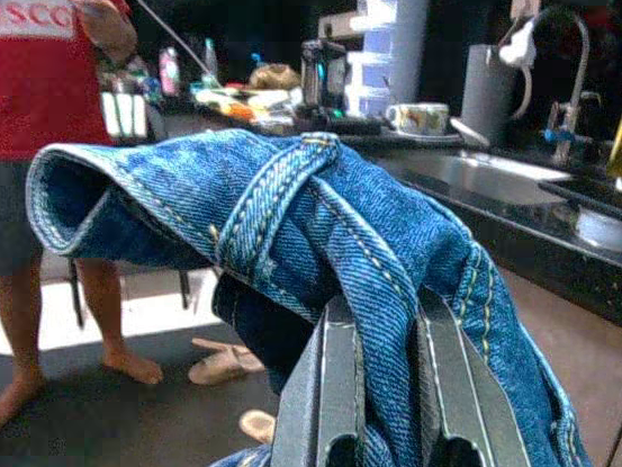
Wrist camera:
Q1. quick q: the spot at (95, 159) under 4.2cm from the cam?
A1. No

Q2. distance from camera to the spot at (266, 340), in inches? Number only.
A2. 4.8

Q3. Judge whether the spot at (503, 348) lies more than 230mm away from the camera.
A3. No

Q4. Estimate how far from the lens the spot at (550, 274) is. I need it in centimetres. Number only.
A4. 47.6

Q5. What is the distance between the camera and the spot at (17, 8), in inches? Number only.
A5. 35.7

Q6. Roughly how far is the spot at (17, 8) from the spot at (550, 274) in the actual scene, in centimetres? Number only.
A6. 104.1

